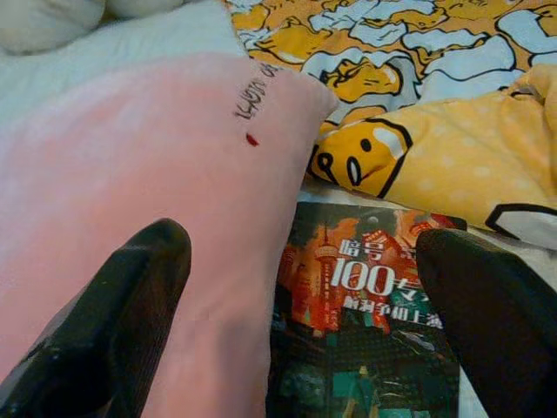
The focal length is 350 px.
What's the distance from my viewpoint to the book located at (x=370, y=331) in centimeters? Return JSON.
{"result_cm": 22.8}
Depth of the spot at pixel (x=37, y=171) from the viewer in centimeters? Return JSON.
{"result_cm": 17.9}
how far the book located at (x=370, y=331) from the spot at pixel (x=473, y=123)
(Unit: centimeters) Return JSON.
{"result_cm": 21.8}
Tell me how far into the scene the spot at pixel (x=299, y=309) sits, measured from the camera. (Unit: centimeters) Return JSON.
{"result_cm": 25.0}
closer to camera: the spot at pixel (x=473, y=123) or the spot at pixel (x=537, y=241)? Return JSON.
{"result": "spot at pixel (x=537, y=241)"}
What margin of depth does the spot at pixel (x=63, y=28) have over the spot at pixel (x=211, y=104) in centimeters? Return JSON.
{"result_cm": 62.4}
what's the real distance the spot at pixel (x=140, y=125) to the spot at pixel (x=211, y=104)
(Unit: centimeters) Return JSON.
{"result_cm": 4.8}
